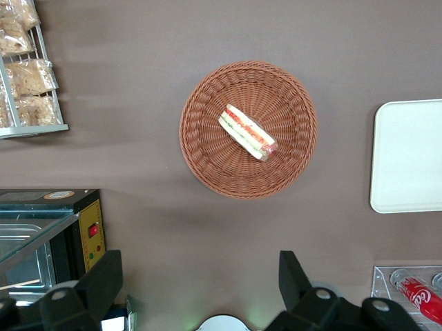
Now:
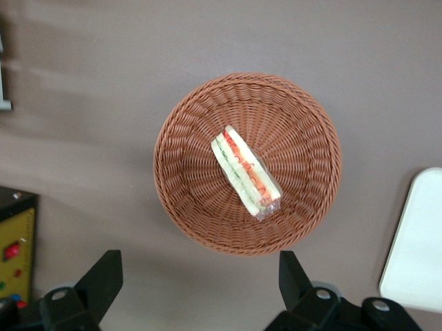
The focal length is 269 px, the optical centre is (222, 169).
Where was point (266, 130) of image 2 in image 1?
[256, 102]
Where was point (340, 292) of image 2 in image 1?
[341, 214]
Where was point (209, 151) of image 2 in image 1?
[218, 126]
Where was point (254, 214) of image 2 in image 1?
[259, 158]
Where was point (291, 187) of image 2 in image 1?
[284, 140]
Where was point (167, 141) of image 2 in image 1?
[187, 125]
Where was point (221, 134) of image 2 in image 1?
[224, 112]
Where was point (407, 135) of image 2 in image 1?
[362, 82]
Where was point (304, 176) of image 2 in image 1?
[292, 130]
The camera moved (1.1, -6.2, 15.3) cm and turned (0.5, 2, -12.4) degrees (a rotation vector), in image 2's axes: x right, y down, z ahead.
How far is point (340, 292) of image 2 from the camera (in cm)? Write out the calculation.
Match in image 1: (341, 214)
Lens distortion: small
Corrected for the turn = (341, 214) rotated by (-0.5, -2, 12.4) degrees = (318, 239)
Shift in y = 239 − 292 = -53 px
Pixels from centre = 239 − 169 = 70 px
Depth = (focal length × move down − pixels from centre × move ahead) / shift = (269 × (-6.2) − 70 × 15.3) / (-53) = (-1667.8 − 1071) / (-53) = -2738.8 / (-53) = 51.7 cm
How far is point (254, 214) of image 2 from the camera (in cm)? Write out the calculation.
Match in image 1: (259, 158)
Lens distortion: small
Corrected for the turn = (259, 158) rotated by (-0.5, -2, 12.4) degrees = (251, 168)
Shift in y = 168 − 214 = -46 px
Pixels from centre = 168 − 169 = -1 px
Depth = (focal length × move down − pixels from centre × move ahead) / shift = (269 × (-6.2) − (-1) × 15.3) / (-46) = (-1667.8 − (-15.3)) / (-46) = -1652.5 / (-46) = 35.9 cm
